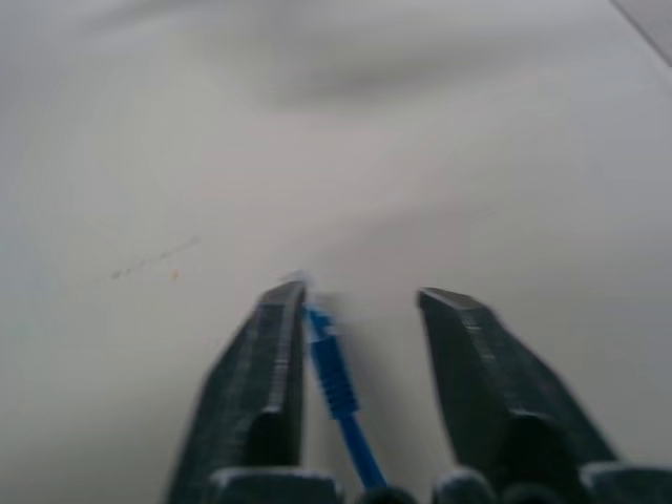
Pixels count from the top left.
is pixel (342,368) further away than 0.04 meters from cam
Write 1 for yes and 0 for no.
1

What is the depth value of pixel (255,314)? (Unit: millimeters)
I'd say 77 millimeters.

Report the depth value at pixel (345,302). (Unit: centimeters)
Approximately 11.4 centimeters.

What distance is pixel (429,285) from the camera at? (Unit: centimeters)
11.4 centimeters from the camera.

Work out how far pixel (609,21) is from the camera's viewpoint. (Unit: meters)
0.176 meters from the camera.

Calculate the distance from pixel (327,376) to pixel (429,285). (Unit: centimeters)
Around 3.8 centimeters.

